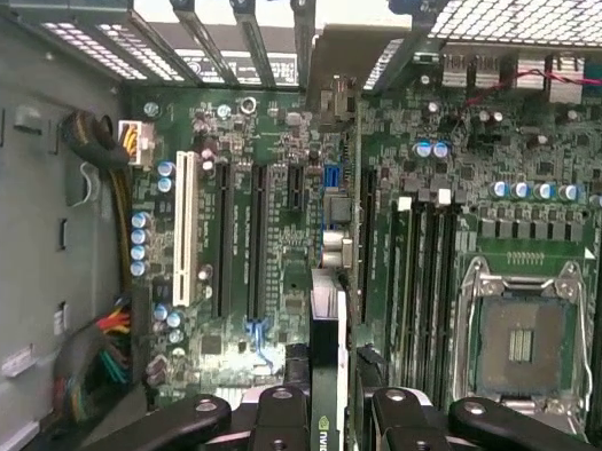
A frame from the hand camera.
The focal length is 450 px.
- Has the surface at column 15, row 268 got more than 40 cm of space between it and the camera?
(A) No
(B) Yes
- (A) No
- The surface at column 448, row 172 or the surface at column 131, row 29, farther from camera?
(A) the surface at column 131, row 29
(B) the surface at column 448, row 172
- (B) the surface at column 448, row 172
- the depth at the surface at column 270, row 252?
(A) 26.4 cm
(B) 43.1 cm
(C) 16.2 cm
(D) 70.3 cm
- (A) 26.4 cm
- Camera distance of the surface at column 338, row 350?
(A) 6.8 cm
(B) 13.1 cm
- (B) 13.1 cm
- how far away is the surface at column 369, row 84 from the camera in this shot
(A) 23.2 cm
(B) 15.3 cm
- (A) 23.2 cm
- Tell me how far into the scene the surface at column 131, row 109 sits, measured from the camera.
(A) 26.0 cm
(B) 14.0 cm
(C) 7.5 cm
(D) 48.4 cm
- (A) 26.0 cm
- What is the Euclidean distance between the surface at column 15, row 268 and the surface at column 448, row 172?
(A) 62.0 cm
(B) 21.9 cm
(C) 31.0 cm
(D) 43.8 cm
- (B) 21.9 cm
